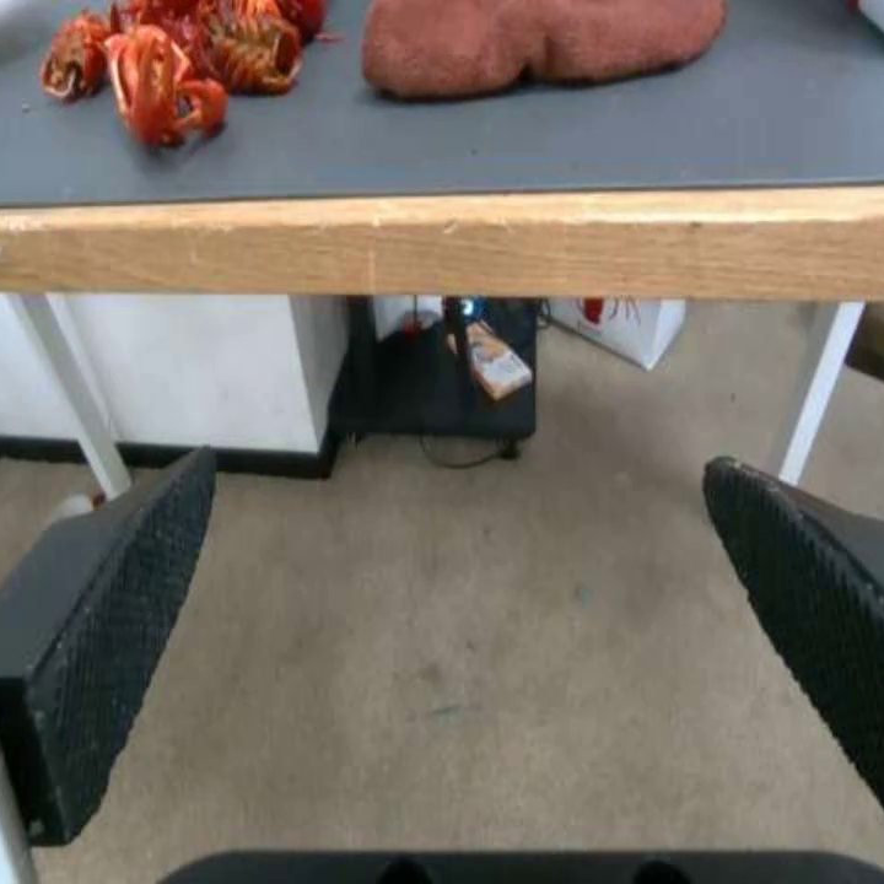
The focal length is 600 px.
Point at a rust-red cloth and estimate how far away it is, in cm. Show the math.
Position in the image: (427, 47)
Edges: (364, 49), (705, 49)
Size in the image = 705 - 364 = 341 px
True size ≈ 14.5 cm
Distance from the camera = focal length × true size / size in the image = 600 × 14.5 / 341 = 25.5 cm
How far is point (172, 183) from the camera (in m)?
0.234
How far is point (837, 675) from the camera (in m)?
0.088
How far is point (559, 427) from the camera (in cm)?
124.9
